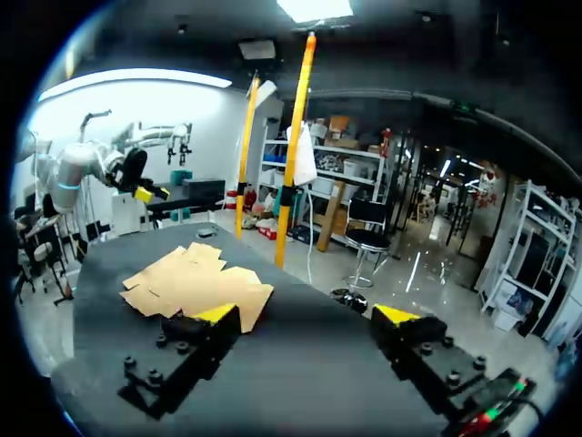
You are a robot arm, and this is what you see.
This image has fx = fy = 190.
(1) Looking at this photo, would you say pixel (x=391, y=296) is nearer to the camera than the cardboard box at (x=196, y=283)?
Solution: no
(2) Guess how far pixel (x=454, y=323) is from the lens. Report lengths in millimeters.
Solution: 1365 millimeters
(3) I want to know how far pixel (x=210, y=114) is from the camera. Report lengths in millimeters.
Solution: 2617 millimeters
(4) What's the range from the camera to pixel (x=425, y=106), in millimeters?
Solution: 2192 millimeters
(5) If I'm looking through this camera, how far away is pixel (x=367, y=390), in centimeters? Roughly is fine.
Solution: 25 centimeters
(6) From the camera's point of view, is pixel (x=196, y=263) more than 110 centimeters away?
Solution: no
